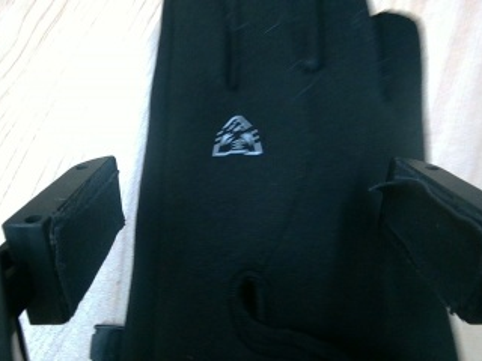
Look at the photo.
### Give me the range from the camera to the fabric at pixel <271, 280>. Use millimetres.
97 mm

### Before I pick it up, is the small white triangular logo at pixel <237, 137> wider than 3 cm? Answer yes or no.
No

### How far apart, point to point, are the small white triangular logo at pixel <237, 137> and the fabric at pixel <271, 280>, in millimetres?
49 mm

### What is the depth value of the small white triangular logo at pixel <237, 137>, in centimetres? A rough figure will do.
11 cm

